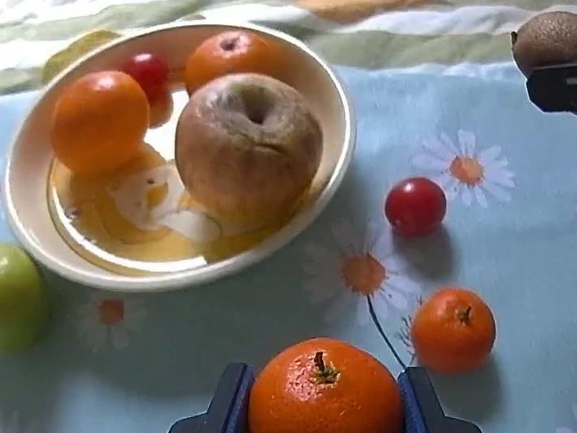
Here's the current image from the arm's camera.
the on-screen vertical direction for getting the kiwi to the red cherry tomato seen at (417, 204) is down
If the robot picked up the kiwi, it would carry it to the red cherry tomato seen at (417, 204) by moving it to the left in the frame.
